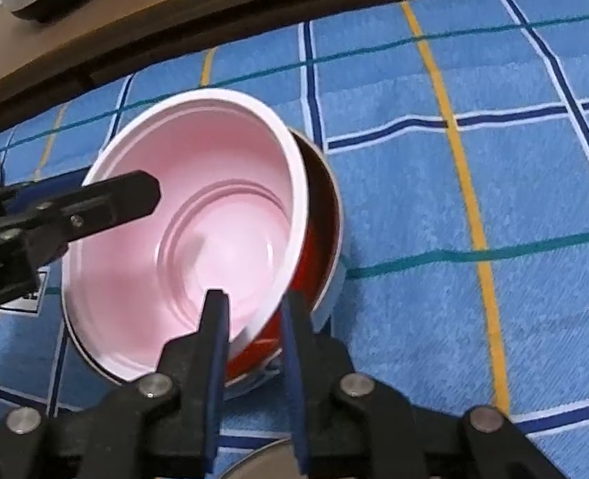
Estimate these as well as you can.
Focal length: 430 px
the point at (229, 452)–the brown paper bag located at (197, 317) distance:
Brown paper bag not visible.
pink bowl position in the image:
(205, 180)
